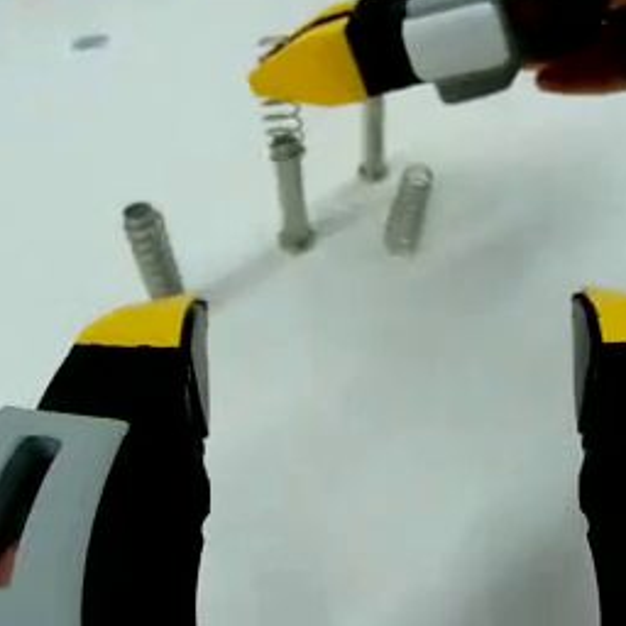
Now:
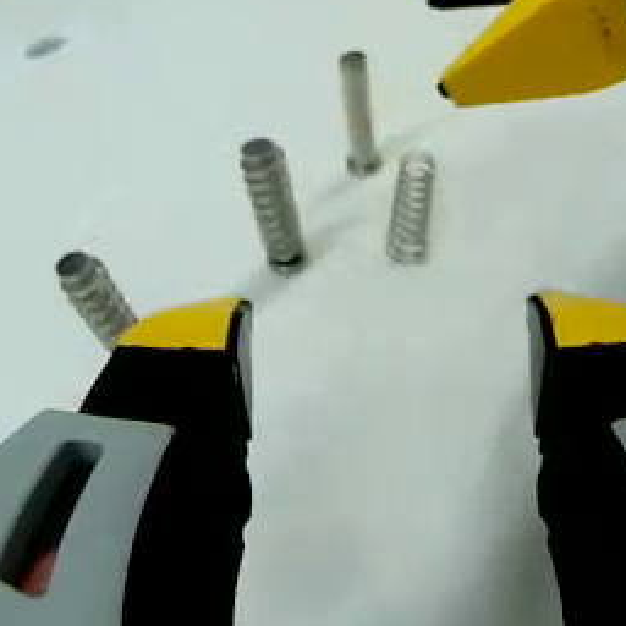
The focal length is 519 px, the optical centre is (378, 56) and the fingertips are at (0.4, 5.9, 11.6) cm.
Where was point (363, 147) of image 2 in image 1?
[373, 158]
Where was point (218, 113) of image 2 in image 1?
[245, 118]
